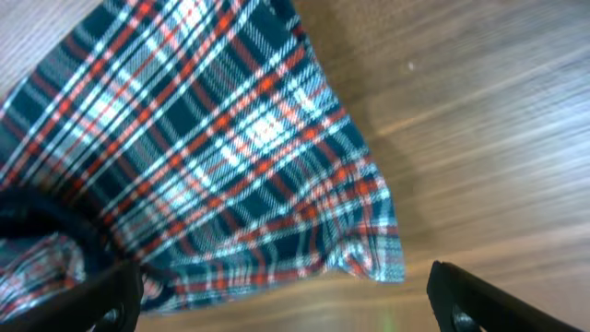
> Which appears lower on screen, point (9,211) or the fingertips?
The fingertips.
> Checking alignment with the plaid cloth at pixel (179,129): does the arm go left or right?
Left.
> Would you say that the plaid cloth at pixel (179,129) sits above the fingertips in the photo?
Yes.
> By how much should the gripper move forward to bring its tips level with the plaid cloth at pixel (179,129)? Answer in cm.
11 centimeters.
